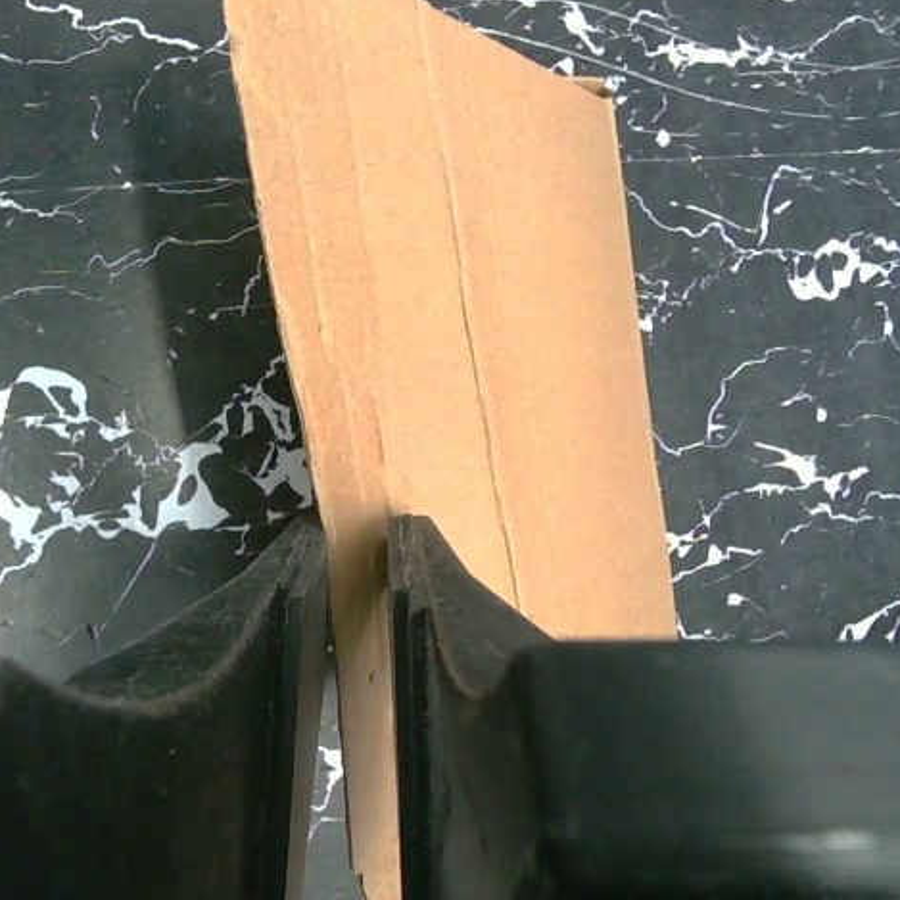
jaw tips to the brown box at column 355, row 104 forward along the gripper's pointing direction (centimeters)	7
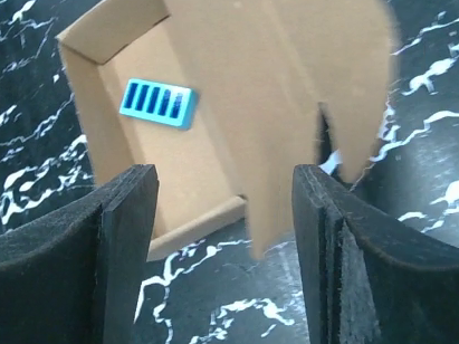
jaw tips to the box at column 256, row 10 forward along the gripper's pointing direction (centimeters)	8
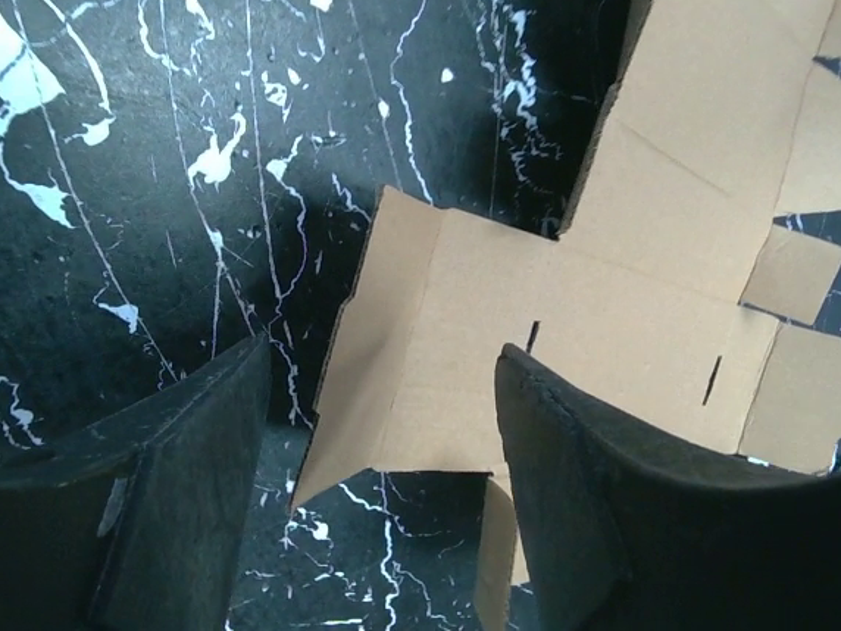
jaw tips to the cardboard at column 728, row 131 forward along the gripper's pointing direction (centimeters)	15
